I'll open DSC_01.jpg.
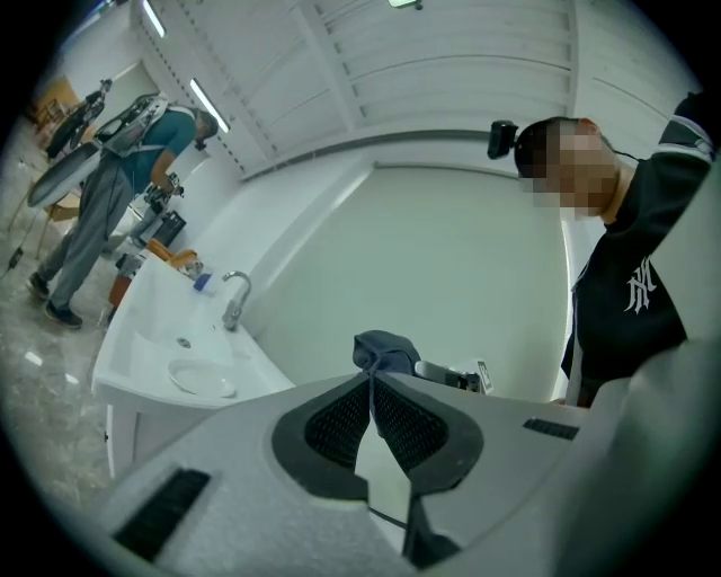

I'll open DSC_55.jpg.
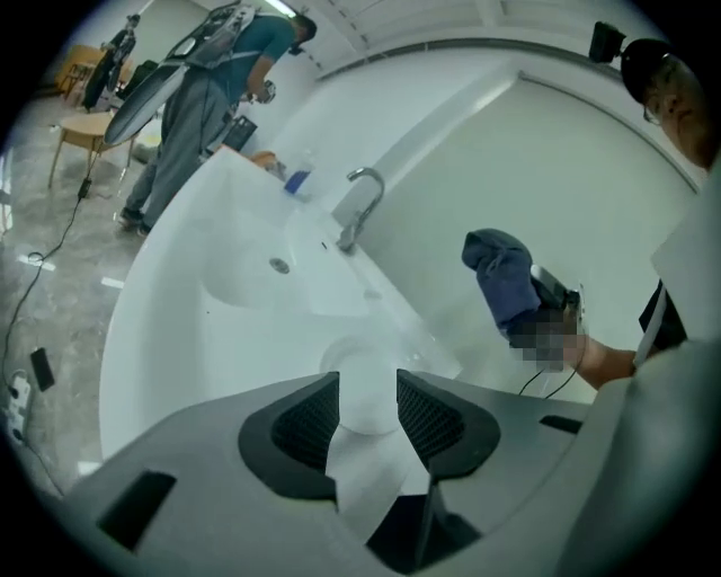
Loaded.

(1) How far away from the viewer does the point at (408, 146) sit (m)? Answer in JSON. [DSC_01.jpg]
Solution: {"answer_m": 1.32}
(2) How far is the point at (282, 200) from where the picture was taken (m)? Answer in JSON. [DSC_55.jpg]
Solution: {"answer_m": 0.65}
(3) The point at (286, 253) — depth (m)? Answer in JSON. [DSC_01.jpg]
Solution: {"answer_m": 1.18}
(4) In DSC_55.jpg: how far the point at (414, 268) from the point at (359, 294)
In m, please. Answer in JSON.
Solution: {"answer_m": 0.36}
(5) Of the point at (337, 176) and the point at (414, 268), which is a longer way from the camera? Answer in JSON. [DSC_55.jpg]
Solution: {"answer": "point at (337, 176)"}
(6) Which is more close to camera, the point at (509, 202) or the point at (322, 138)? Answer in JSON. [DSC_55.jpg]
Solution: {"answer": "point at (509, 202)"}
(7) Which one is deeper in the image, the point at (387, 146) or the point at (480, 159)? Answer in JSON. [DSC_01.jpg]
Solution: {"answer": "point at (387, 146)"}
